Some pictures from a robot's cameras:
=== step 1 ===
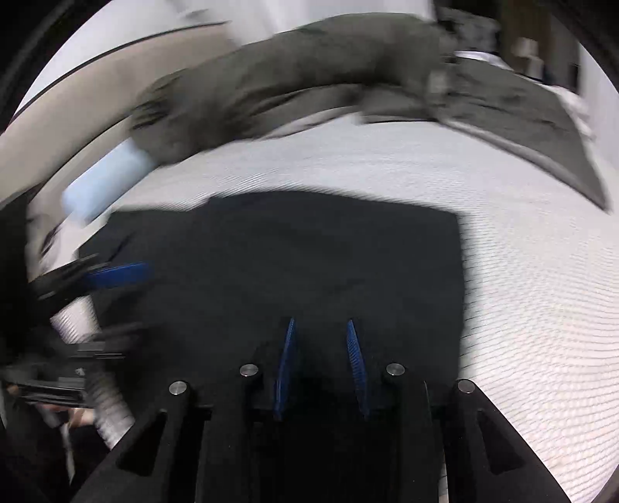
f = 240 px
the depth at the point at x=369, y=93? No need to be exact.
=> ~19 inches
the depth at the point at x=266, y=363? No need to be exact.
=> ~3 inches
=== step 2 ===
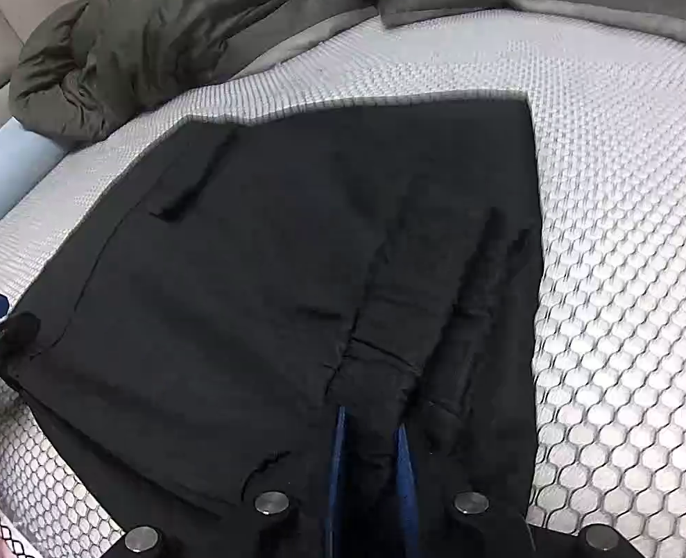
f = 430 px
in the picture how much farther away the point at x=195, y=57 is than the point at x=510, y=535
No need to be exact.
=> ~21 inches
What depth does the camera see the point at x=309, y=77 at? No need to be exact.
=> ~20 inches
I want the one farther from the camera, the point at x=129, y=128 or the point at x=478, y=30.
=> the point at x=129, y=128
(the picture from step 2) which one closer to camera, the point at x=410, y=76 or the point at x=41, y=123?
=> the point at x=410, y=76
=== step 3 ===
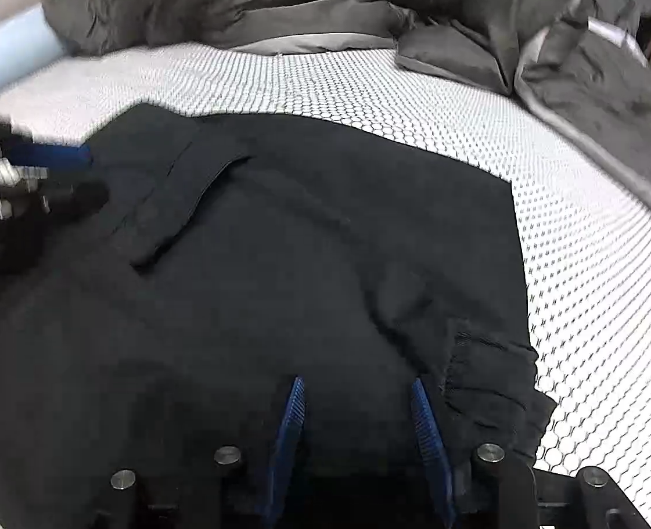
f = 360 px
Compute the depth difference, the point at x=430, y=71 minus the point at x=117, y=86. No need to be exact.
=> ~3 inches
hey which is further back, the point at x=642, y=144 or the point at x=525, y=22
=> the point at x=525, y=22
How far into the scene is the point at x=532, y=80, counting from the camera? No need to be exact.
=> ~17 inches
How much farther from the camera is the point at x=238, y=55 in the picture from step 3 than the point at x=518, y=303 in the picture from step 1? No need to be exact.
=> 13 inches
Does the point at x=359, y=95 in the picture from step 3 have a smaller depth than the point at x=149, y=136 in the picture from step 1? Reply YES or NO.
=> YES
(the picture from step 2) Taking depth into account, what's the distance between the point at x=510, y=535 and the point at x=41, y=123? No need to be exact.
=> ~38 inches
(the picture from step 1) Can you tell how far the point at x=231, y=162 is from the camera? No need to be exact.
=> ~19 inches
